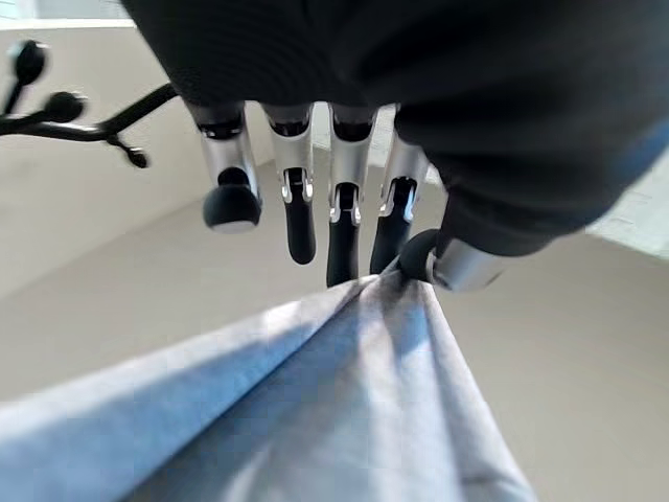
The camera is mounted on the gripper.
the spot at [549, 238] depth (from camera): 7.6cm
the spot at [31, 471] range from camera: 13.4cm
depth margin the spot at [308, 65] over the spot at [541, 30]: 2.1cm
